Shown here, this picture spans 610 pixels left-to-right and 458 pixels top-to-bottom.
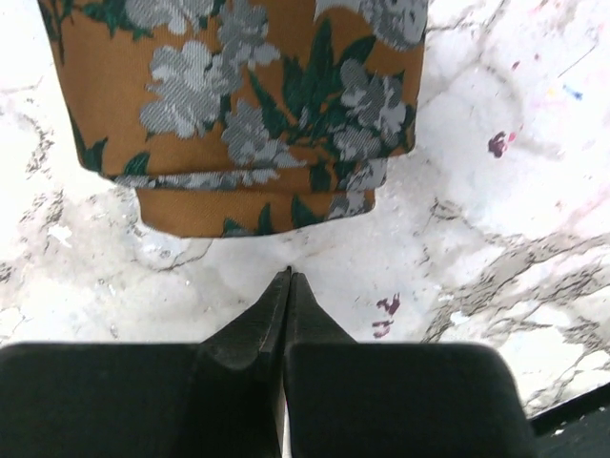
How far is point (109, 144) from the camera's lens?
0.084 metres

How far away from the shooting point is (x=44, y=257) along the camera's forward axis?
138 mm

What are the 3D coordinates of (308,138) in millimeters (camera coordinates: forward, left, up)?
(91, 0, 23)

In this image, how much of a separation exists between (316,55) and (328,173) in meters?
0.029

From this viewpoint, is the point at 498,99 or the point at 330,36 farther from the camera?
the point at 498,99

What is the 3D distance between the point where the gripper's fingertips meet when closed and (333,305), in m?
0.023

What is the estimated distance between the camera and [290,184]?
98 millimetres

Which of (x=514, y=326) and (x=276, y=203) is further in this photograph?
(x=514, y=326)

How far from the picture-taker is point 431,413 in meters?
0.030

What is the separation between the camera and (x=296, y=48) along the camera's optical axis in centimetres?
8.1

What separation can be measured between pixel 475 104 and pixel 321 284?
9.3 centimetres

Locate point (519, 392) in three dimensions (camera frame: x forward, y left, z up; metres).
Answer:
(0.184, -0.105, -0.079)

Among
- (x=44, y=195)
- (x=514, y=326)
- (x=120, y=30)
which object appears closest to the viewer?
(x=120, y=30)

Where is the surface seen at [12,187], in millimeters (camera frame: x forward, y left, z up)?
(131, 104, 16)

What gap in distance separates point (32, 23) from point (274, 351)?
0.130m

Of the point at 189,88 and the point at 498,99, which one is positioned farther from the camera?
the point at 498,99

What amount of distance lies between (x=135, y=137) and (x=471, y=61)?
12.3 centimetres

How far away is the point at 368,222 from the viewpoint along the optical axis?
0.151m

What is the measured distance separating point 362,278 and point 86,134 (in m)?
0.111

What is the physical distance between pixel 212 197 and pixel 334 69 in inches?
1.76

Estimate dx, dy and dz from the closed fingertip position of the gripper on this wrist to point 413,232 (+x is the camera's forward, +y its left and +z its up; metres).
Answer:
(0.005, -0.050, 0.019)

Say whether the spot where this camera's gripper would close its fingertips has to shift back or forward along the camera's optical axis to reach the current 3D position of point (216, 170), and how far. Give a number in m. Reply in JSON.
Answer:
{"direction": "back", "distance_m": 0.061}

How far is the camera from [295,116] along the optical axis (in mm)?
88

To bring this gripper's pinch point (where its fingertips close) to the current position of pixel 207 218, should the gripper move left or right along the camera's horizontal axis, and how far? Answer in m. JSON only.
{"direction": "left", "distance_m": 0.021}

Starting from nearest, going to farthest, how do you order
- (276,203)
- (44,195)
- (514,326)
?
(276,203) → (44,195) → (514,326)

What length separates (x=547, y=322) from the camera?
0.574 feet

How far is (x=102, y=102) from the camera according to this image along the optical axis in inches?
3.19
